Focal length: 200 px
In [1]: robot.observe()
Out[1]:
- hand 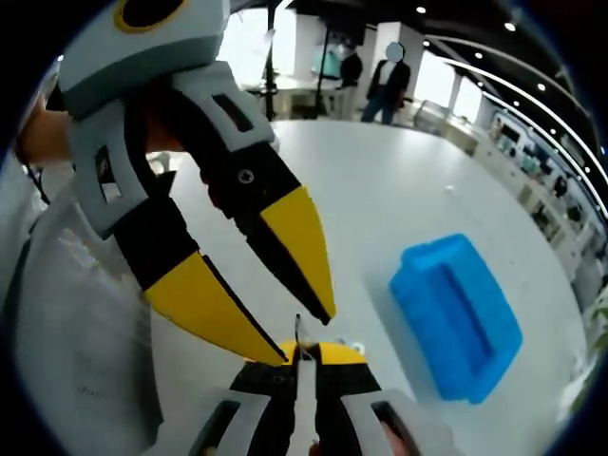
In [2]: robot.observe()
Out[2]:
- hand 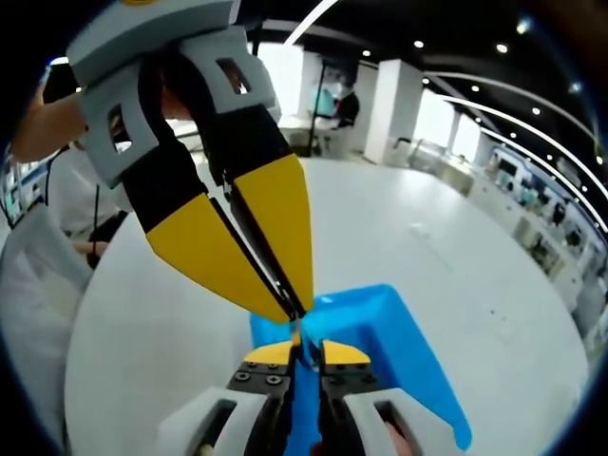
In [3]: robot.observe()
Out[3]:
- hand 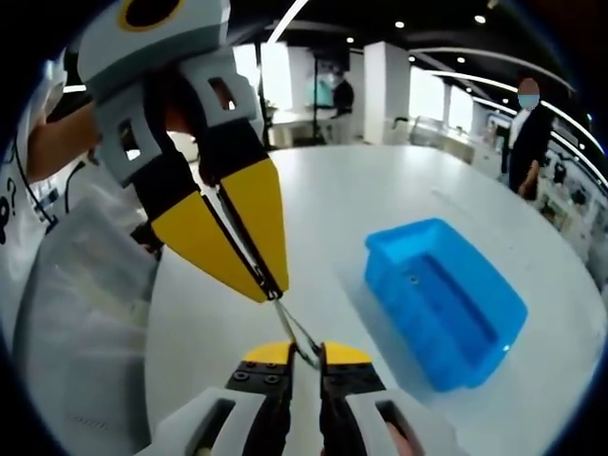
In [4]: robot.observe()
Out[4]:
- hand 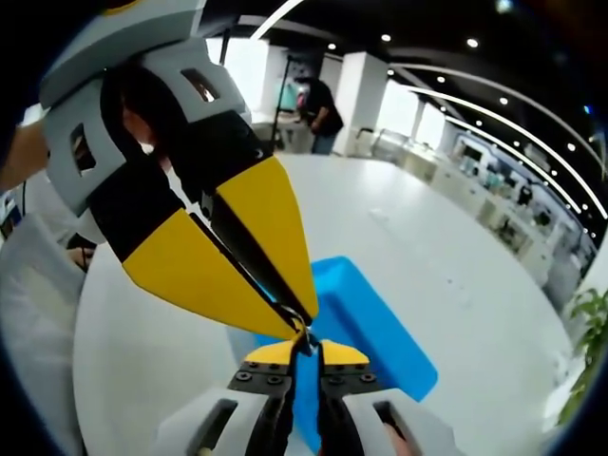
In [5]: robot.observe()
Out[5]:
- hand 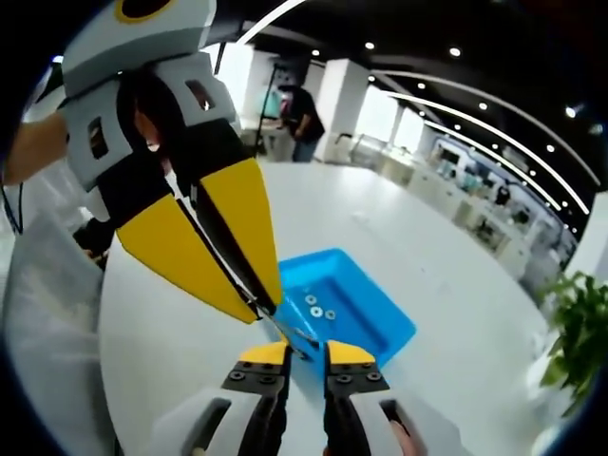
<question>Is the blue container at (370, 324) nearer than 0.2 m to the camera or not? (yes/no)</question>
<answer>No.</answer>
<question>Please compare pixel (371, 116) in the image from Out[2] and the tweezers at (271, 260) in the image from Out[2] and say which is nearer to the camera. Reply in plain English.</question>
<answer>I'd say the tweezers at (271, 260) in the image from Out[2].</answer>
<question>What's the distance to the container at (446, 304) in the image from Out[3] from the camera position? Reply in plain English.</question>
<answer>0.184 m or so.</answer>
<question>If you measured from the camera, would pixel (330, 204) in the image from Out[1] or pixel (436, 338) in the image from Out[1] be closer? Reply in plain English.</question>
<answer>The closer one is pixel (436, 338) in the image from Out[1].</answer>
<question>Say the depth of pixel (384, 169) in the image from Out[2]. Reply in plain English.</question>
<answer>About 0.716 m.</answer>
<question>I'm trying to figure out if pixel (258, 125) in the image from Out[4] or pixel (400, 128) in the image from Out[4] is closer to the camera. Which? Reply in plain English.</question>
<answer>Pixel (258, 125) in the image from Out[4], I think.</answer>
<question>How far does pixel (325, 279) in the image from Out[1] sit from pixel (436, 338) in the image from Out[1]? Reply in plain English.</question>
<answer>Looks like 0.156 m.</answer>
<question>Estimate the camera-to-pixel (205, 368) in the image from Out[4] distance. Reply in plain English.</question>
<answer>0.154 m, roughly.</answer>
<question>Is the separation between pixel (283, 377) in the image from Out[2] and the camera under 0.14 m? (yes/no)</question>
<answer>Yes.</answer>
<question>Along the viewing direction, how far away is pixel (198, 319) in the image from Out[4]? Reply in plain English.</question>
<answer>The camera is 0.194 m from pixel (198, 319) in the image from Out[4].</answer>
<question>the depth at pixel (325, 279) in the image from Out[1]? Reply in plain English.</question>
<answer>About 0.074 m from the camera.</answer>
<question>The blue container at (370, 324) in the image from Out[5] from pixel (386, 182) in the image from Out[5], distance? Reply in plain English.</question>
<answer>Roughly 0.877 m.</answer>
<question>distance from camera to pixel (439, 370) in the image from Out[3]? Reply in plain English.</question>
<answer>Approximately 0.120 m.</answer>
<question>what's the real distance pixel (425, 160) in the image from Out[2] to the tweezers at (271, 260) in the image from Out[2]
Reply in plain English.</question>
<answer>Close to 2.841 m.</answer>
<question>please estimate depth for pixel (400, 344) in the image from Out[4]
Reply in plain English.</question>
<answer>It's roughly 0.165 m from the lens.</answer>
